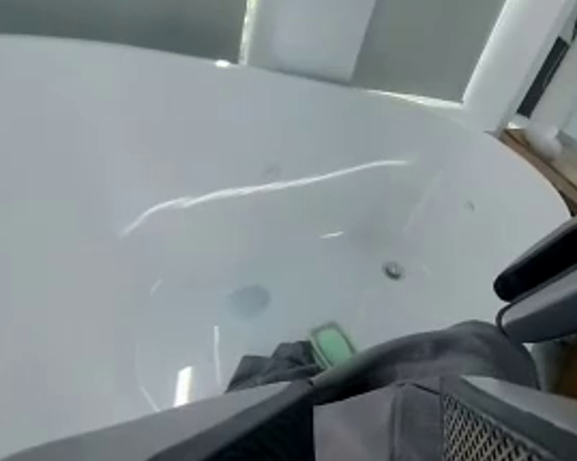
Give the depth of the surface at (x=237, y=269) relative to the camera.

72.3 cm

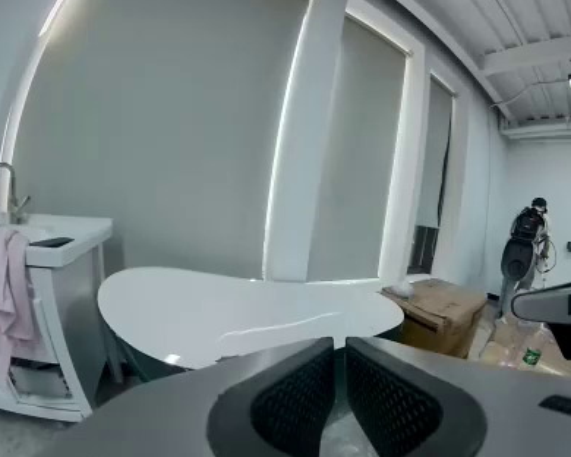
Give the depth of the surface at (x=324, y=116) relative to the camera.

119.0 cm

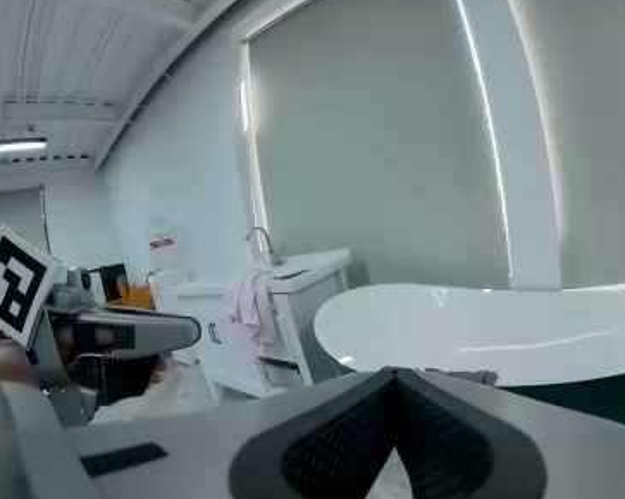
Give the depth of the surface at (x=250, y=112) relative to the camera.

185.9 cm

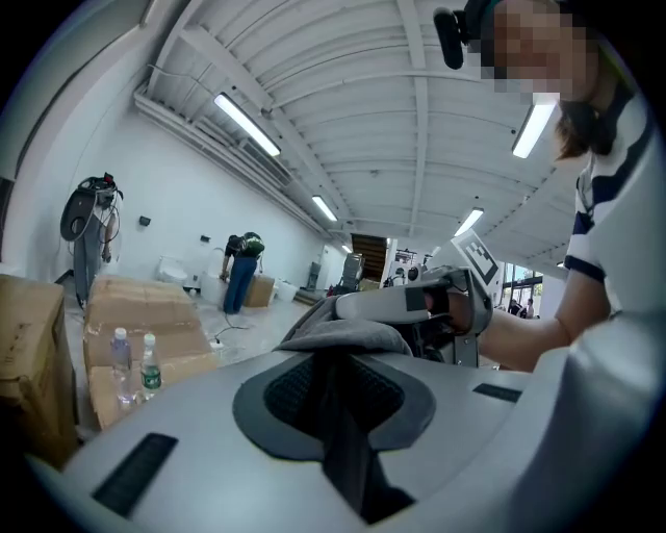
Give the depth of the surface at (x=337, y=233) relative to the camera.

494.5 cm

